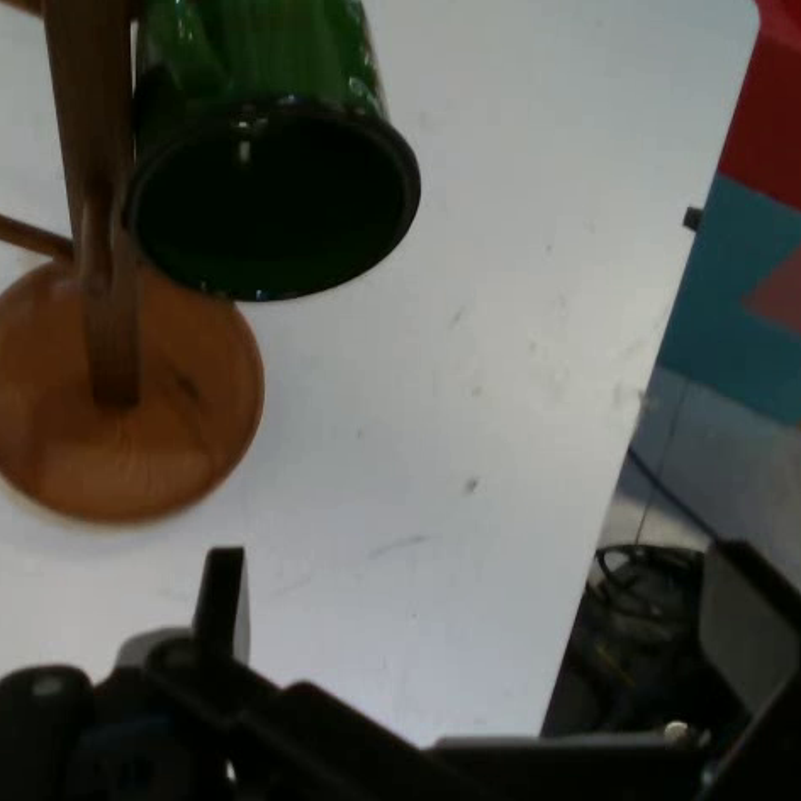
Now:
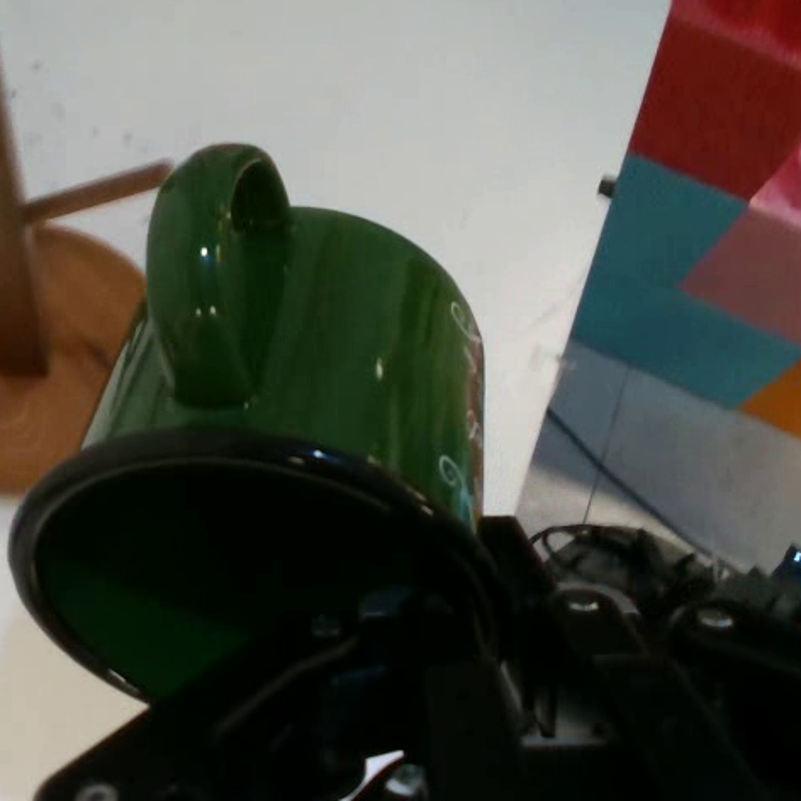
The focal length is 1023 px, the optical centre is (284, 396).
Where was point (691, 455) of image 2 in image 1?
[748, 472]
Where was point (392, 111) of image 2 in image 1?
[478, 140]
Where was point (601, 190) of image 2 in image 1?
[687, 223]
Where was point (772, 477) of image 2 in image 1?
out of view
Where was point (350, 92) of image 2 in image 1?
[436, 120]
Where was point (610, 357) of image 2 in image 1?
[668, 370]
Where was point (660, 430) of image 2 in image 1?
[718, 445]
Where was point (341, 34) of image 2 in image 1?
[428, 61]
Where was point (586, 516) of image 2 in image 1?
[638, 534]
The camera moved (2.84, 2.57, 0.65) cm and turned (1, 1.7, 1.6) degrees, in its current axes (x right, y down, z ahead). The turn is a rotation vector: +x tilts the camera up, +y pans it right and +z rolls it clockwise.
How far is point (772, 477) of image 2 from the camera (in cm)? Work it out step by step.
Match in image 1: out of view, so can't triangulate
Estimated depth ≈ 118.2 cm
